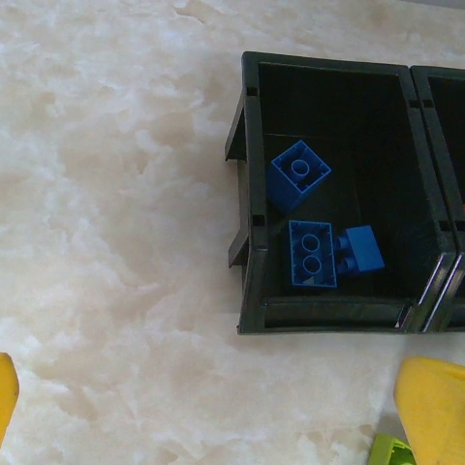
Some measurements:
Query: Tell me if the blue brick at (356, 249) is wider than 39 mm. Return a boolean.
Result: false
Query: Need depth of the green lego from the camera.
Result: 230 mm, roughly.
